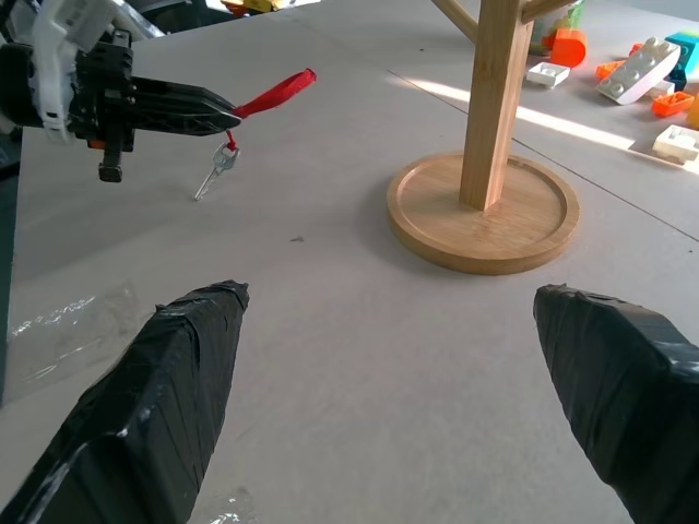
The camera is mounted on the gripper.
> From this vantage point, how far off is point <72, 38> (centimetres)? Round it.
In camera coordinates, point <72, 38> has a depth of 24 cm.
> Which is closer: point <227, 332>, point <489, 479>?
In the depth comparison of point <227, 332> and point <489, 479>, the closer one is point <227, 332>.
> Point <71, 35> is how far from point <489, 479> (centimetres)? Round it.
Taking depth into account, point <489, 479> and point <71, 35> are 31 cm apart.
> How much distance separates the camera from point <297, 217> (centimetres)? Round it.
Point <297, 217> appears at a camera distance of 32 cm.
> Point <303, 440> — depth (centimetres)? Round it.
From where the picture was taken, point <303, 440> is about 20 cm away.
